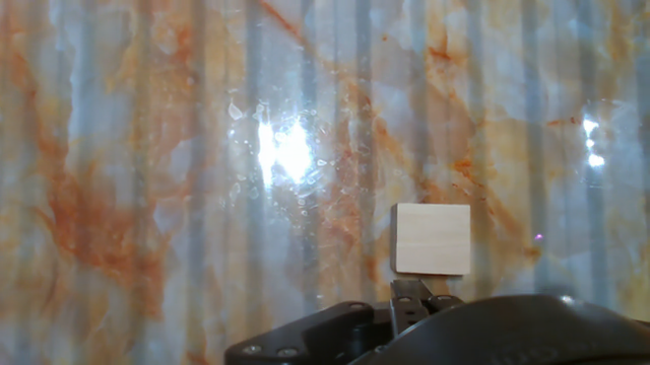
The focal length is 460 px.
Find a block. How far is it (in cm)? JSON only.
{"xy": [432, 233], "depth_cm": 31.9}
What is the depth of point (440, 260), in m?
0.32
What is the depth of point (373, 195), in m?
0.37
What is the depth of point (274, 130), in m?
0.37
